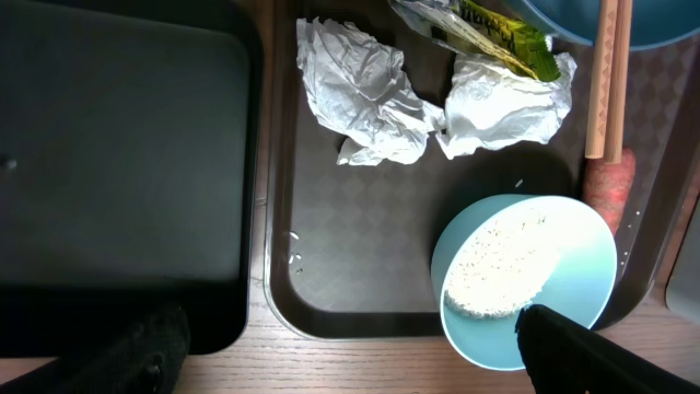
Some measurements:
Q1. Can you tell me whether the brown tray @ (368, 215) or the black tray @ (129, 72) is closer to the gripper's fingertips?
A1. brown tray

Q2. Relative to the photo, should the brown tray @ (368, 215) be pushed down or up so it arrives at the white tissue @ (365, 104)?
A2. up

Q3. Find the black tray @ (129, 72) in the image. Is the white tissue @ (365, 104) to the right or left of it?
A3. right

